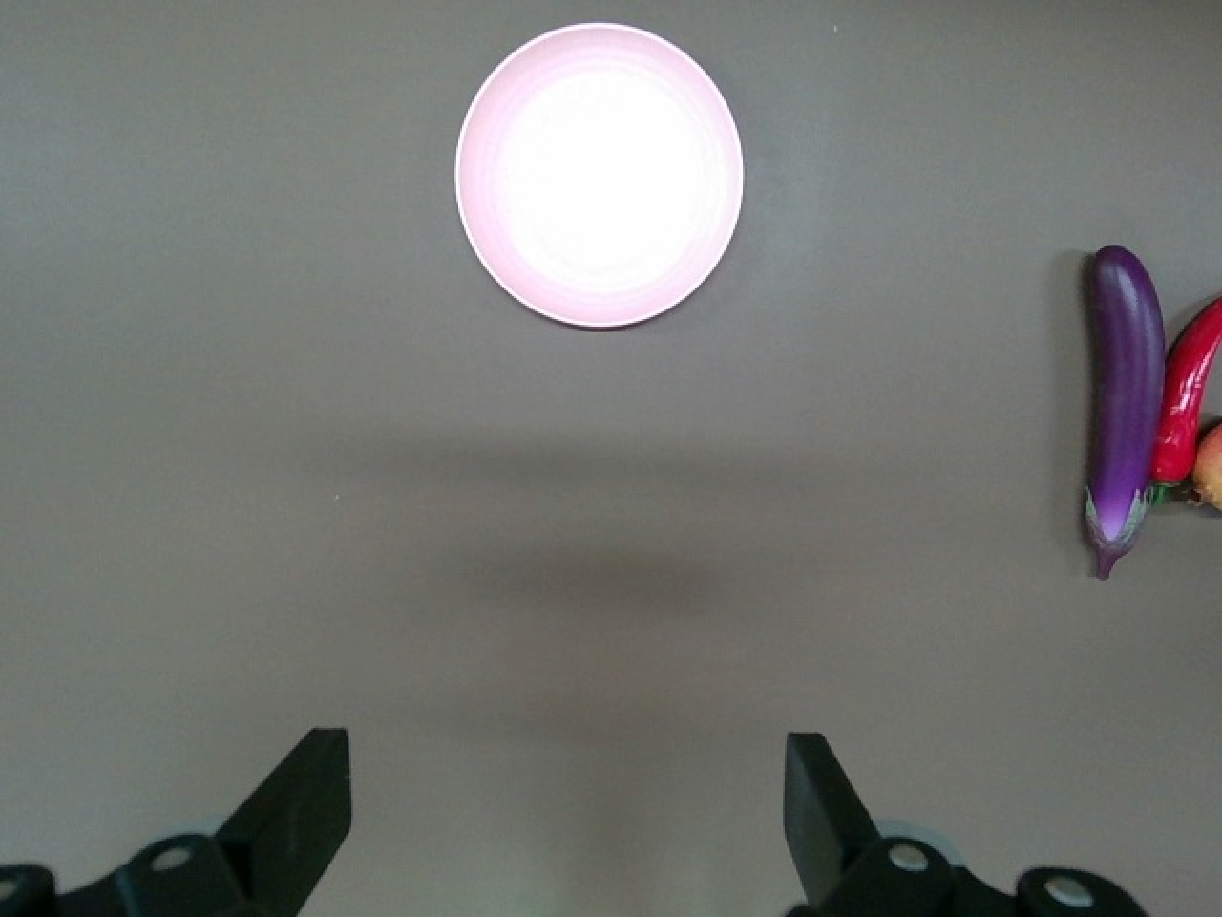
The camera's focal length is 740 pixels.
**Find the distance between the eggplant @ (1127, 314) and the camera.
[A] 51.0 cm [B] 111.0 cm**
A

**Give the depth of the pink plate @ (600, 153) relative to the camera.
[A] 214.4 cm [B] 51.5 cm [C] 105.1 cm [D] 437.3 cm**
B

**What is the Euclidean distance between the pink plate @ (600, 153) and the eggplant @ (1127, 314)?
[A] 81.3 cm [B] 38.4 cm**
B

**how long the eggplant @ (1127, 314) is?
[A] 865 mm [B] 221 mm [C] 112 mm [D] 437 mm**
B

